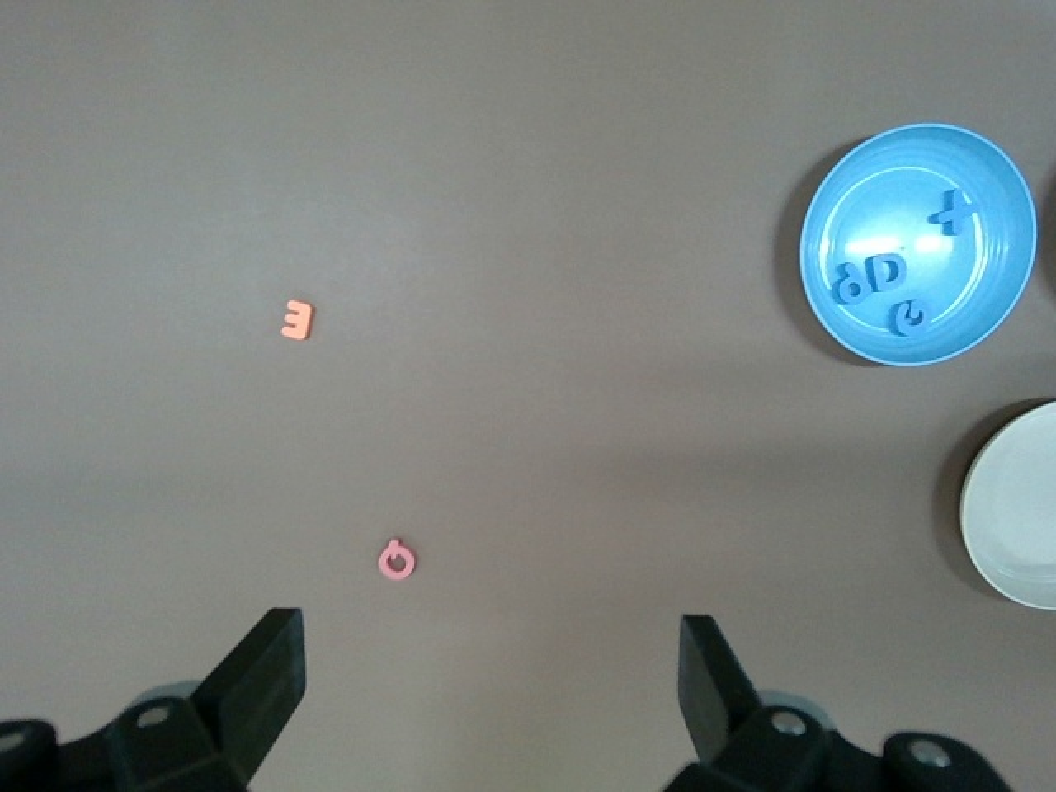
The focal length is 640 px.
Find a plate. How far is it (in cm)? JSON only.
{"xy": [918, 240], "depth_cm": 55.3}
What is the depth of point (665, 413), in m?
0.580
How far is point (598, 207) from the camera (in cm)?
55.1
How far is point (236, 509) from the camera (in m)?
0.592
